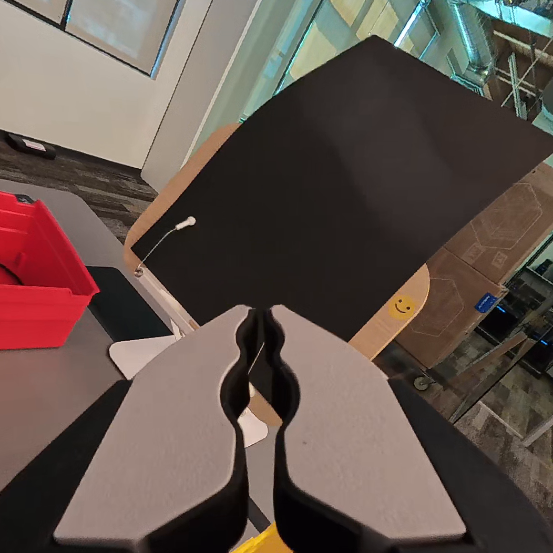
Q1. Has the black-topped table at pixel (351, 180) got more than 110 cm of space between it and the camera? (Y/N)
A1. N.

Q2. Now determine: the spot at (151, 197) or the spot at (267, 280), which is farther from the camera?
A2. spot at (151, 197)

Q3. Answer this for the image: the spot at (102, 402) closer to the camera than the spot at (36, 357)? (Y/N)
A3. Y.

Q4. Camera-to-spot at (173, 85) range? (in cm) A rough figure will do.
A4. 360

Q5. I need the actual distance from the spot at (151, 197) to the black-topped table at pixel (351, 180), not the on-screen one. (in cm) A rough figure will do.
A5. 328

Q6. From where this photo was taken, how far away is the spot at (254, 378)? (in cm) A rough figure will do.
A6. 44

Q7. What's the camera's distance to the spot at (38, 38)? (in cm) A rough figure will do.
A7. 276

